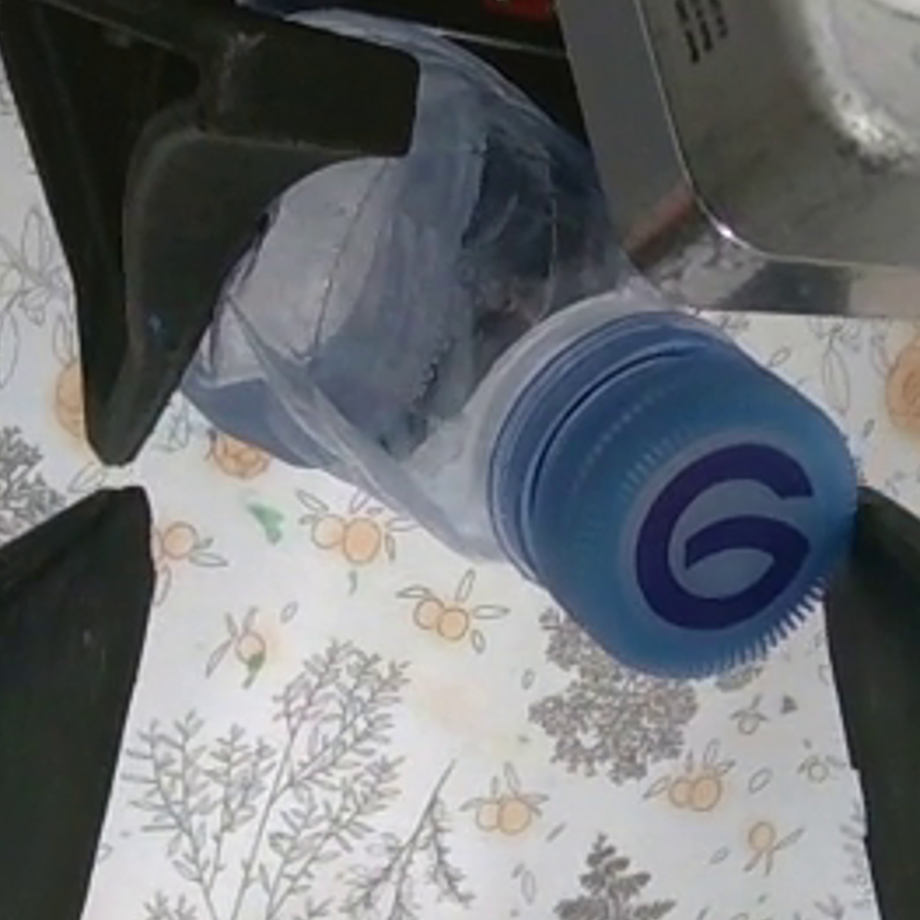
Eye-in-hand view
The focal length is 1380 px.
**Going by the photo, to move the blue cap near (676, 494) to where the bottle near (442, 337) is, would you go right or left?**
left

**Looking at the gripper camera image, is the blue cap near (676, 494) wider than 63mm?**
no

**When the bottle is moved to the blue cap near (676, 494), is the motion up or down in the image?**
down

